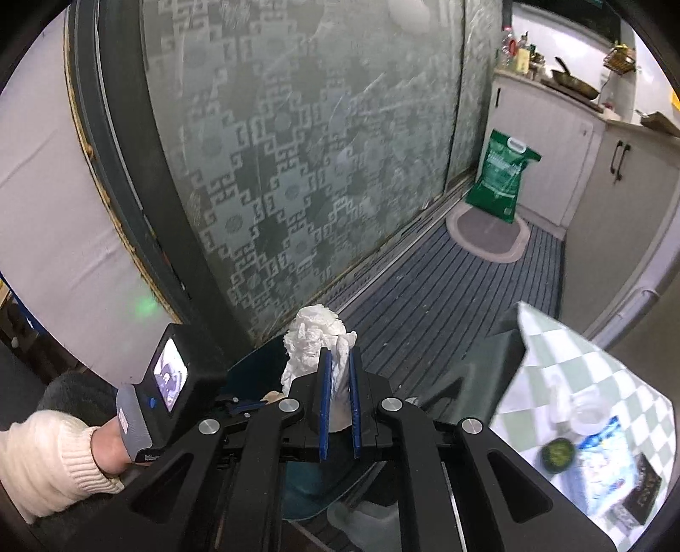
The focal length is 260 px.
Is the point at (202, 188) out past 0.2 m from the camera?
Yes
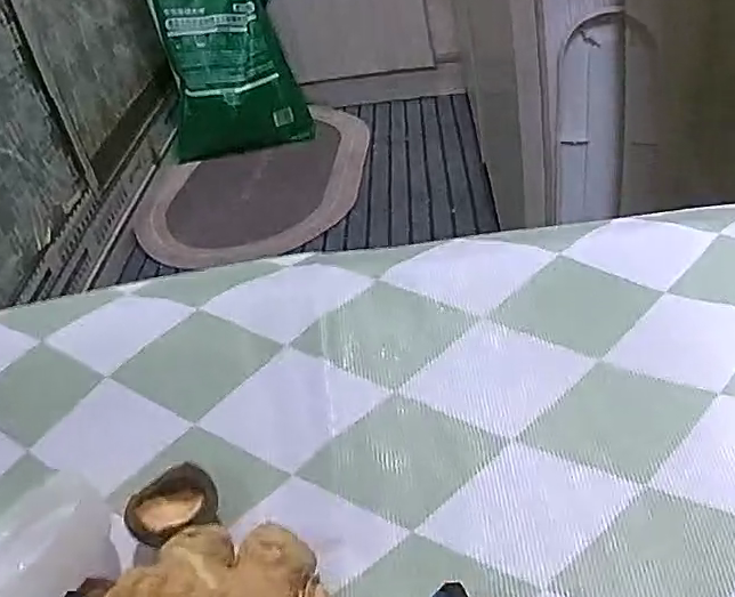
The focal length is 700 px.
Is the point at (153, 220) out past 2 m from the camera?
No
